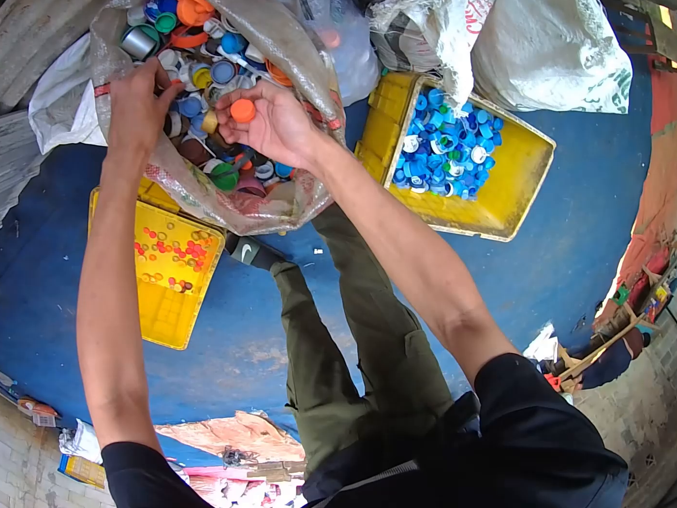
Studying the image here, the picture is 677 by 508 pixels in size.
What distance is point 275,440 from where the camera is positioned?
2442mm

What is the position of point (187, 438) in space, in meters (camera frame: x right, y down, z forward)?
(-1.593, 2.042, 2.469)

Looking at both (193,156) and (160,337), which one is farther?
(160,337)

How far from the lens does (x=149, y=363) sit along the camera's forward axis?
1481 mm

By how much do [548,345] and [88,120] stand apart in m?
3.30

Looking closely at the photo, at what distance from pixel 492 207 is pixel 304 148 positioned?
3.520ft

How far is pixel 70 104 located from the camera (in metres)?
0.42

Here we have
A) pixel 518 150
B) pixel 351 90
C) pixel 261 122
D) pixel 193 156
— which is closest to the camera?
pixel 261 122

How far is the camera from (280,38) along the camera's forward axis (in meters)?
0.28

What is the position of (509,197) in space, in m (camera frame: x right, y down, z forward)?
(0.692, -0.221, 1.035)

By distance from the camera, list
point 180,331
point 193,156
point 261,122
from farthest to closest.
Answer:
point 180,331 → point 193,156 → point 261,122

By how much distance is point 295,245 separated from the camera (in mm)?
1171

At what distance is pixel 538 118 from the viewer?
3.353 feet

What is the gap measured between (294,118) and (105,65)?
262mm

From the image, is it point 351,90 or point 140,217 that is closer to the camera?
point 351,90

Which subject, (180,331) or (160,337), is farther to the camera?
(180,331)

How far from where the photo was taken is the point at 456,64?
41.1 centimetres

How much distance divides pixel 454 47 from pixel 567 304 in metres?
2.62

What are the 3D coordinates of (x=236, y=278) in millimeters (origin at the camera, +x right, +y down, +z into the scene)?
(-448, 109, 1254)

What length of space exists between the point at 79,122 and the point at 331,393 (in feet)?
2.33

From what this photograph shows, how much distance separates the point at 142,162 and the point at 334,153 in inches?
8.49

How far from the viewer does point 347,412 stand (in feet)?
1.75

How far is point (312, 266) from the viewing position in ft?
4.23
